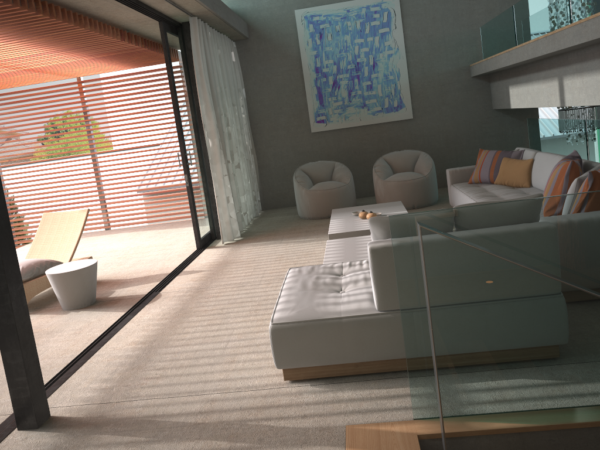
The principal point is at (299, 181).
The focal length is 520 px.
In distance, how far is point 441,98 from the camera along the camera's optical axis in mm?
8608

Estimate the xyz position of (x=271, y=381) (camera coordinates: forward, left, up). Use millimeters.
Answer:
(2978, 163, -1151)

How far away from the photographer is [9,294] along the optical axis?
2738 millimetres

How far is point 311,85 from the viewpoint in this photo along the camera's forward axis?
28.7 ft

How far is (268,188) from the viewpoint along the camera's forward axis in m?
9.08

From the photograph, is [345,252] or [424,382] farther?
[345,252]

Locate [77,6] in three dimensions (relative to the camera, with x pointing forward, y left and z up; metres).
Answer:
(5.39, 2.32, 1.82)

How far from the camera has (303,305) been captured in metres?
3.02

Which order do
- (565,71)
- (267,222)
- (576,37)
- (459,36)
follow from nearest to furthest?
(576,37), (565,71), (267,222), (459,36)

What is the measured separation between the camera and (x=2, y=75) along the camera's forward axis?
7832mm

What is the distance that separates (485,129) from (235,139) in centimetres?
414

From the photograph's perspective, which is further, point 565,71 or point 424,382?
point 565,71

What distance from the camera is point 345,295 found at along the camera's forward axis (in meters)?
3.09

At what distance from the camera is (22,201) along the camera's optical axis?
959cm

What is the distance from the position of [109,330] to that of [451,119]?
6.42 meters

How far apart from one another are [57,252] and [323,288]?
12.4 ft

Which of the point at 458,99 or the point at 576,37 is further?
the point at 458,99

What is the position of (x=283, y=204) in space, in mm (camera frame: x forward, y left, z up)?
(9088, 283, -408)

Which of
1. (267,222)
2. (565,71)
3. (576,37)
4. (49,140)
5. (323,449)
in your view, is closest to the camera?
(323,449)

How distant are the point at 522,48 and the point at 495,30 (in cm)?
180

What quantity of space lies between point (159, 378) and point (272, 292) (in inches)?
59.9

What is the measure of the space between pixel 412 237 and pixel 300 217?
564cm

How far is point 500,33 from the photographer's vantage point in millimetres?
7380
